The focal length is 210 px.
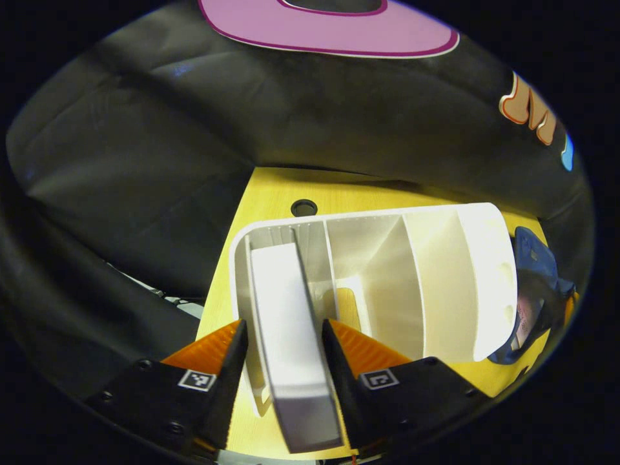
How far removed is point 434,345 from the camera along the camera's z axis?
21.0cm

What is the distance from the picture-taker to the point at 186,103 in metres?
0.21

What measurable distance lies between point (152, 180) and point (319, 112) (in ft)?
0.98

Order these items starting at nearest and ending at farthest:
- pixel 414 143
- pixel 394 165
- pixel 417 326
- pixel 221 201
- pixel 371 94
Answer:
pixel 417 326
pixel 371 94
pixel 414 143
pixel 394 165
pixel 221 201

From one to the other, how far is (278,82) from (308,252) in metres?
0.23

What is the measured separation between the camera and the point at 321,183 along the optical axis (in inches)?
17.37

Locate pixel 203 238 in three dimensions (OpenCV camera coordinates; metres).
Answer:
(-0.248, 0.016, 0.440)

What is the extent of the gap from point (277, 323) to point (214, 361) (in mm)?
39

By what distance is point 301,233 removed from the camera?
17.3 cm

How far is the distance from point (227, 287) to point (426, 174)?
1.376ft

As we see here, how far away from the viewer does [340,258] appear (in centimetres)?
23.6

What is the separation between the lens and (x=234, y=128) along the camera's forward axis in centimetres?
27.9

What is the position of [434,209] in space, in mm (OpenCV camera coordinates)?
(126, -26, 180)

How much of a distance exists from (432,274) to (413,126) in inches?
9.01

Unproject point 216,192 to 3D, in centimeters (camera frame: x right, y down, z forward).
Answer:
(-20.0, -10.1, 40.5)

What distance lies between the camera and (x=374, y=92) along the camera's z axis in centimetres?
18.8

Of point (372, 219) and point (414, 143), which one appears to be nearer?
point (372, 219)

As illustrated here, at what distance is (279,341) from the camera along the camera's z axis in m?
0.08

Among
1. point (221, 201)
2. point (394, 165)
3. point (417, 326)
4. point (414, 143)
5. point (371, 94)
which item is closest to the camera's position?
point (417, 326)

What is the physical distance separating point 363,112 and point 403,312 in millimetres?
273

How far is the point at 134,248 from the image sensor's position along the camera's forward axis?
0.30m

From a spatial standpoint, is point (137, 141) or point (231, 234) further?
point (231, 234)
